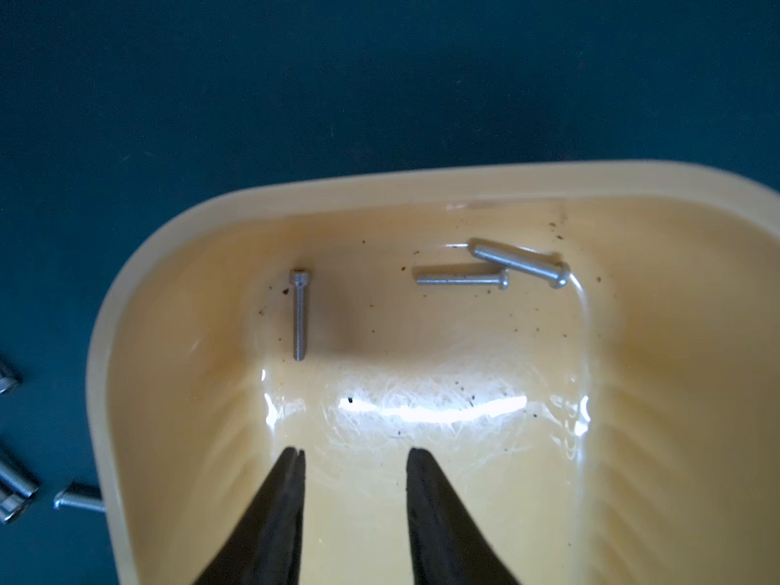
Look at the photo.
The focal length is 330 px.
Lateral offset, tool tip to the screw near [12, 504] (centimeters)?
17.7cm to the left.

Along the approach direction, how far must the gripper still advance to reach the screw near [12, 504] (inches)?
~1.5in.

